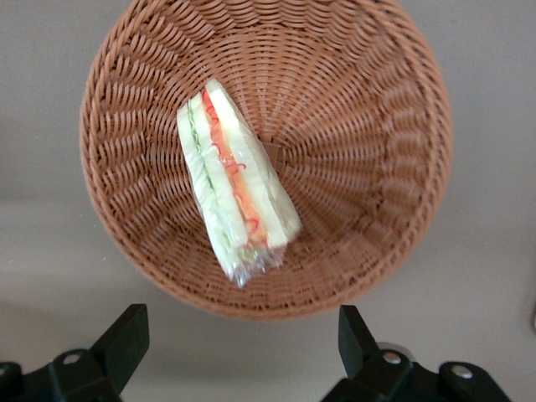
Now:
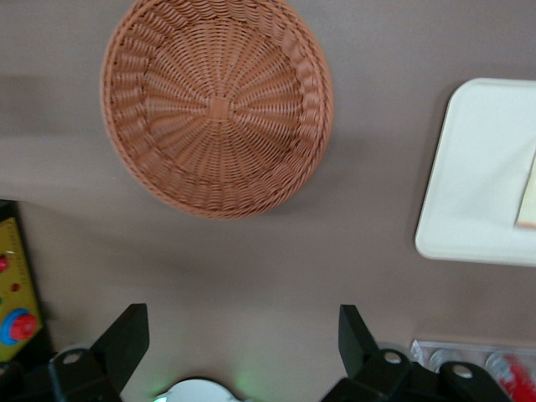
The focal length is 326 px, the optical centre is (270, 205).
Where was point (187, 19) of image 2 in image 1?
[213, 28]
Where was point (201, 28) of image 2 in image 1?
[235, 41]
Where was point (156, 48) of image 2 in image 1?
[165, 72]
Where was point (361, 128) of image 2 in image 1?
[467, 176]
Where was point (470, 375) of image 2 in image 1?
on the gripper
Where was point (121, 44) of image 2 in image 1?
[113, 68]
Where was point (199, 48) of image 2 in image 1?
[233, 70]
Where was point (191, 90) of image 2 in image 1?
hidden
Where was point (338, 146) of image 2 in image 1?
hidden
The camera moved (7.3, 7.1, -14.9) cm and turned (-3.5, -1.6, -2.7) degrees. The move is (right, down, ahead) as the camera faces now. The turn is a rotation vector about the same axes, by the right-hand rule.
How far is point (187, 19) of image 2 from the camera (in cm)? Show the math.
Match in image 1: (213, 28)
Lens distortion: small
Corrected for the turn = (213, 28) rotated by (3.5, 1.6, 2.7) degrees = (230, 0)
Disparity in x = 230 − 187 = 43 px
Pixels from centre = 230 − 270 = -40 px
Depth = (focal length × move right − pixels from centre × move ahead) ÷ disparity = (326 × 7.3 − (-40) × (-14.9)) ÷ 43 = (2379.8 − 596) ÷ 43 = 1783.8 ÷ 43 = 41.5 cm
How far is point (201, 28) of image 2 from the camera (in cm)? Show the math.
Match in image 1: (235, 41)
Lens distortion: small
Corrected for the turn = (235, 41) rotated by (3.5, 1.6, 2.7) degrees = (252, 14)
Disparity in x = 252 − 201 = 51 px
Pixels from centre = 252 − 270 = -18 px
Depth = (focal length × move right − pixels from centre × move ahead) ÷ disparity = (326 × 7.3 − (-18) × (-14.9)) ÷ 51 = (2379.8 − 268.2) ÷ 51 = 2111.6 ÷ 51 = 41.4 cm
